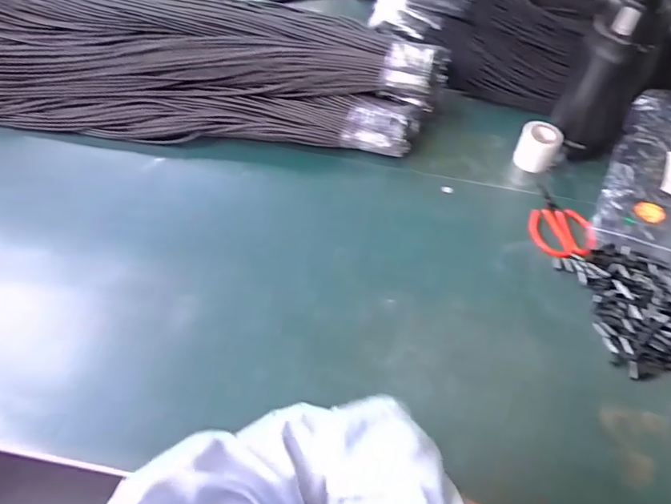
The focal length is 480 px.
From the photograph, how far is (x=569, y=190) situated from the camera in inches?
24.73

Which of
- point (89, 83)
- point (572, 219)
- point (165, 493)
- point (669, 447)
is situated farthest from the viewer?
point (89, 83)

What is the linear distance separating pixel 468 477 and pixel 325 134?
43.4 cm

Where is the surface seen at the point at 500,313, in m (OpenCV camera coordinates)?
(0.180, 0.067, 0.506)

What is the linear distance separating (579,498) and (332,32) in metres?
0.639

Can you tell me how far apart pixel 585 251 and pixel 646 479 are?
0.821 feet

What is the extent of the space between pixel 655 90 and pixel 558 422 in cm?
51.7

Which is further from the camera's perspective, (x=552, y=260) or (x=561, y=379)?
(x=552, y=260)

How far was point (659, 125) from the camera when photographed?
610mm

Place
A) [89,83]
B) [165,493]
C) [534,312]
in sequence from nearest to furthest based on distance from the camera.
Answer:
[165,493] < [534,312] < [89,83]

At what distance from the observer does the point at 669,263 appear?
544mm

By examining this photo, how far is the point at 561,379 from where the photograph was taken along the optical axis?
1.545ft

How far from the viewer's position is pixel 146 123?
2.133 feet

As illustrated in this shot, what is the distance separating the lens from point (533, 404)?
0.459 meters

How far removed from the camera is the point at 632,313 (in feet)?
1.642

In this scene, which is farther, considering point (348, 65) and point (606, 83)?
point (348, 65)

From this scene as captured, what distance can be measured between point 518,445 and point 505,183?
0.331m

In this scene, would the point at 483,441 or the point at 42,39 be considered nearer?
the point at 483,441

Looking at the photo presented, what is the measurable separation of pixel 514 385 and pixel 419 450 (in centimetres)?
21.2

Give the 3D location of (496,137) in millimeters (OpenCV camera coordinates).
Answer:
(234, -166, 661)

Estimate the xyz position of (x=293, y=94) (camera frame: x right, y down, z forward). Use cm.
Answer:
(-5.5, -21.5, 64.9)

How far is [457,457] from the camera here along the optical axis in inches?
17.21

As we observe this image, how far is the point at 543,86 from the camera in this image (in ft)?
2.244
